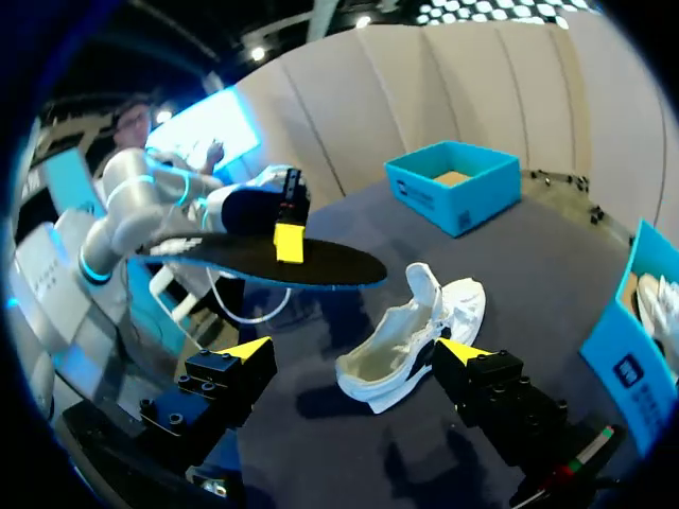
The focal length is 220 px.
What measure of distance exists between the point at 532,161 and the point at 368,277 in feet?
9.185

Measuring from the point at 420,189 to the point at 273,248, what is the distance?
50.2cm

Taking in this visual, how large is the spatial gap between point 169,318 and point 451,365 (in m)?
2.726

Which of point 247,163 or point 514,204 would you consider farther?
point 247,163

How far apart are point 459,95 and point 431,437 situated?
2564 mm

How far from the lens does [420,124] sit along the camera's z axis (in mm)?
1717

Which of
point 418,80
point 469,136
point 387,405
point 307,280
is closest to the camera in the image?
point 307,280

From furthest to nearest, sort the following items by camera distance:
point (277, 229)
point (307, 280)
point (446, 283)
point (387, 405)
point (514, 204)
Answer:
point (514, 204)
point (446, 283)
point (387, 405)
point (277, 229)
point (307, 280)

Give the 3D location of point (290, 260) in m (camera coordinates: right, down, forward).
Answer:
(-0.053, 0.000, 0.177)

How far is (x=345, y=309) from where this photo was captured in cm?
49.6

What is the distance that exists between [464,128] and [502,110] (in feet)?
1.678

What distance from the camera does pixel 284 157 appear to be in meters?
1.784

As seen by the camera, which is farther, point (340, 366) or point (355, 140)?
point (355, 140)

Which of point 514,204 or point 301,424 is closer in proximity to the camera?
point 301,424

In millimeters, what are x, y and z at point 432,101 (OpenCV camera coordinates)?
(744, -1529, 1648)

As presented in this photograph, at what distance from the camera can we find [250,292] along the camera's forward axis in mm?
695

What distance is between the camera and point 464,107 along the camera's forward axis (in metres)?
1.698

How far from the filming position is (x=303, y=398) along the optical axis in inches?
13.98

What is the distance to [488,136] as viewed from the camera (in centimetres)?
180.6

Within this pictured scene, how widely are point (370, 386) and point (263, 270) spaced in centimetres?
20.4

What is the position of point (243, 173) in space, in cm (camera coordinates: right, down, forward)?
(-104.6, -82.4, 180.8)

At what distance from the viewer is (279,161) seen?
1800 mm

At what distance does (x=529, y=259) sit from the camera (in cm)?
39.0
